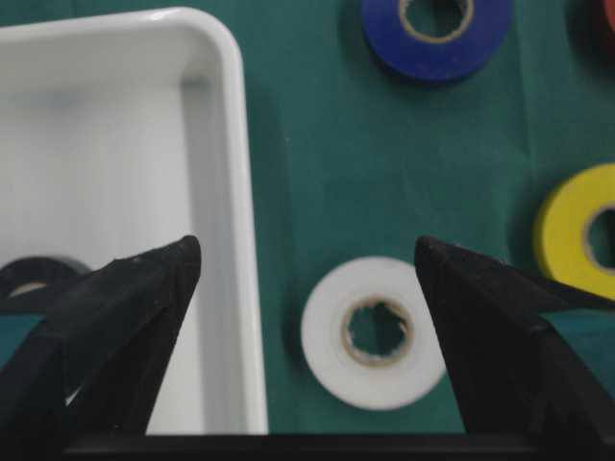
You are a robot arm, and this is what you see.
Find the distance between the white tape roll seen at (378, 331) and the camera.
Answer: The distance between the camera and the white tape roll seen at (378, 331) comes out to 0.325 m.
Along the viewing direction, how far away is the surface at (277, 268)?
Answer: In this image, the depth of the surface at (277, 268) is roughly 0.333 m.
Figure out whether the surface at (335, 46) or the surface at (578, 319) is nearer the camera.
Answer: Comparing how far the surface at (578, 319) and the surface at (335, 46) are from the camera, the nearer is the surface at (578, 319).
How distant is the surface at (578, 319) from the white tape roll seen at (378, 331)?
Answer: Taking depth into account, the white tape roll seen at (378, 331) and the surface at (578, 319) are 0.230 m apart.
